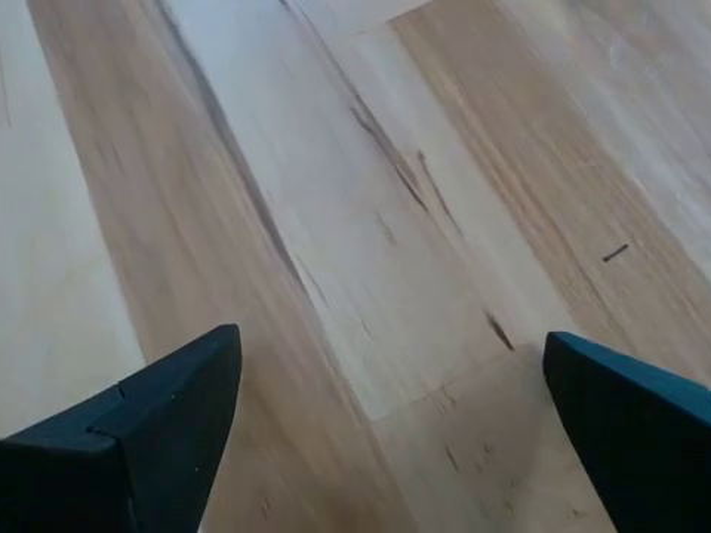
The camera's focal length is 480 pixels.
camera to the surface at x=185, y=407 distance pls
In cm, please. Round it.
7 cm
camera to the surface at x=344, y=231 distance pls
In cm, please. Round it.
13 cm
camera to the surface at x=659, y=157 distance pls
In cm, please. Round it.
13 cm
